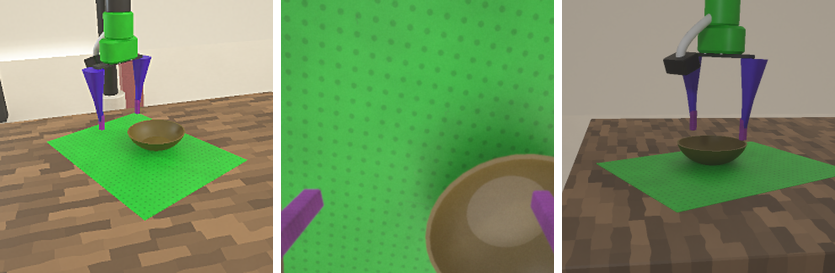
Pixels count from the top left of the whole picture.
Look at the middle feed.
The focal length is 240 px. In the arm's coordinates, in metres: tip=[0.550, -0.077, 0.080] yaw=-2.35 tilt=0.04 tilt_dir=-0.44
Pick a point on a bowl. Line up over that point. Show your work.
Bowl: at (505, 230)
Spot straight below the gripper: (436, 150)
Gap right in the picture ≈ 0.056 m
Gap up in the picture ≈ -0.067 m
Picture right, in the arm's axes = (cos(yaw), sin(yaw)) = (cos(-2.35), sin(-2.35)) = (-0.703, -0.711)
Picture up, in the arm's axes = (-sin(yaw), cos(yaw)) = (0.711, -0.703)
Move = gap right · picture right + gap up · picture up = 0.056 · (-0.703, -0.711) + (-0.067) · (0.711, -0.703) = (-0.087, 0.007) m
Target = tip + move = (0.550, -0.077) + (-0.087, 0.007) = (0.463, -0.070) m
Length of the move = √((-0.087)² + 0.007²) = 0.087 m
Lined up before the move (within 0.02 m)? 0.087 ≥ 0.02, so no
